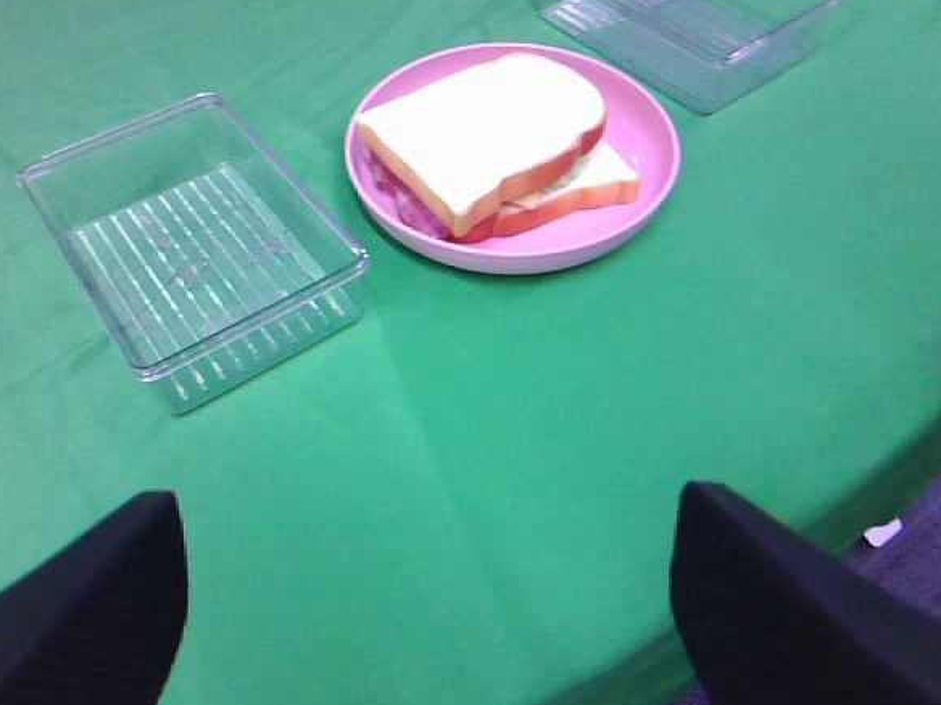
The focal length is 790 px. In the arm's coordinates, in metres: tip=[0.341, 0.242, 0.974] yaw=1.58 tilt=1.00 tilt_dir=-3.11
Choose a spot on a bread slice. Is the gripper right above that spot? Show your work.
Bread slice: at (495, 131)
Going straight down, the gripper lands: below the image
Error right in the image ≈ 0.040 m
Error up in the image ≈ 0.354 m
Image right, in the arm's axes = (cos(yaw), sin(yaw)) = (cos(1.58), sin(1.58)) = (-0.009, 1.000)
Image up, in the arm's axes = (-sin(yaw), cos(yaw)) = (-1.000, -0.009)
Move = error right · image right + error up · image up = 0.040 · (-0.009, 1.000) + 0.354 · (-1.000, -0.009) = (-0.354, 0.037) m
Target = tip + move = (0.341, 0.242) + (-0.354, 0.037) = (-0.013, 0.279) m
Length of the move = √((-0.354)² + 0.037²) = 0.356 m
Lined up (within 0.02 m)? 0.356 ≥ 0.02, so no
